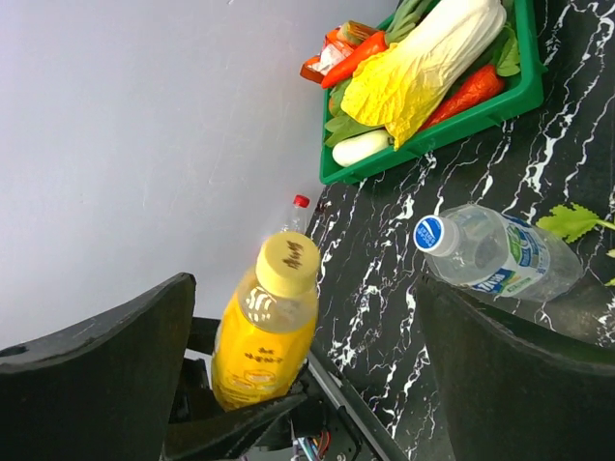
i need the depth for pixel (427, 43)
17.4 in
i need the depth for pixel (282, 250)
7.3 in
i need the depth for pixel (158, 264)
29.2 in
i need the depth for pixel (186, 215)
28.7 in
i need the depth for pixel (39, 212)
24.5 in
